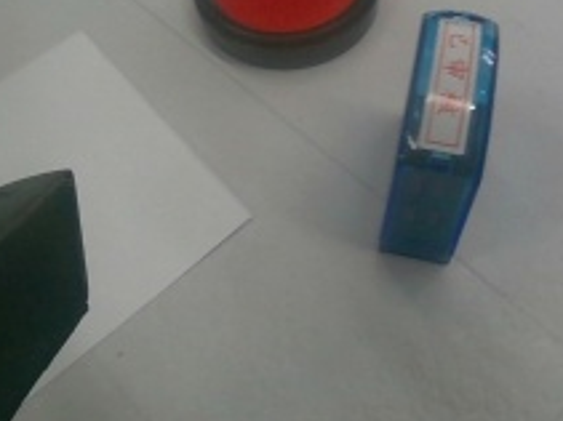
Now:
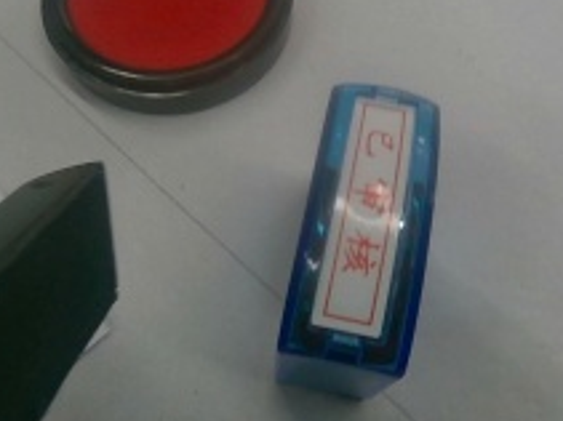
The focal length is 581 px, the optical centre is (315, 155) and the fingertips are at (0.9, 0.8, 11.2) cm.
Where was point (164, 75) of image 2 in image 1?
[286, 36]
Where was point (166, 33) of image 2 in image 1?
[287, 7]
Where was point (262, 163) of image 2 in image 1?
[363, 102]
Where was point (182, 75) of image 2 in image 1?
[299, 36]
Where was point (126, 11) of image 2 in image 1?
out of view
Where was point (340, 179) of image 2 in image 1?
[432, 67]
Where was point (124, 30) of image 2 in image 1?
[255, 4]
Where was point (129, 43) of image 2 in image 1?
[259, 14]
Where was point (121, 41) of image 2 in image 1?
[253, 12]
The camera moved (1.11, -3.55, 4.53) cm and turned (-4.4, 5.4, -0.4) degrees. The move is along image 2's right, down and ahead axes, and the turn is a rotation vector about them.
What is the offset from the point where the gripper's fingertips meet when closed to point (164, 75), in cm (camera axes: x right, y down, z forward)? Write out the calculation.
In image 1: (286, 36)
Lens distortion: small
With the camera's turn undone = (286, 36) rotated by (4.4, -5.4, 0.4) degrees = (231, -13)
Disparity in y = -13 - 75 = -88 px
Pixels from centre = -13 - 155 = -168 px
Depth = (focal length × move down - pixels from centre × move ahead) / disparity = (581 × (-3.55) - (-168) × 4.53) / (-88) = (-2062.55 - (-761.04)) / (-88) = -1301.51 / (-88) = 14.8 cm
Right of the camera = (x - centre x) × depth / focal length = (164 - 315) × 14.8 / 581 = -3.8 cm
Down from the camera = (y - centre y) × depth / focal length = (75 - 155) × 14.8 / 581 = -2.0 cm
From the fingertips = (right, down, depth) - fingertips = (-3.8, -2.0, 14.8) - (0.9, 0.8, 11.2) = (-4.7, -2.8, 3.6) cm
Would closing now pinch that exact spot? no
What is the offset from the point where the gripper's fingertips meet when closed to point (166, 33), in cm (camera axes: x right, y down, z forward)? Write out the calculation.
In image 1: (287, 7)
Lens distortion: small
With the camera's turn undone = (287, 7) rotated by (4.4, -5.4, 0.4) degrees = (232, -44)
Disparity in y = -44 - 33 = -77 px
Pixels from centre = -44 - 155 = -199 px
Depth = (focal length × move down - pixels from centre × move ahead) / disparity = (581 × (-3.55) - (-199) × 4.53) / (-77) = (-2062.55 - (-901.47)) / (-77) = -1161.08 / (-77) = 15.1 cm
Right of the camera = (x - centre x) × depth / focal length = (166 - 315) × 15.1 / 581 = -3.9 cm
Down from the camera = (y - centre y) × depth / focal length = (33 - 155) × 15.1 / 581 = -3.2 cm
From the fingertips = (right, down, depth) - fingertips = (-3.9, -3.2, 15.1) - (0.9, 0.8, 11.2) = (-4.8, -4.0, 3.9) cm
Would closing now pinch that exact spot? no
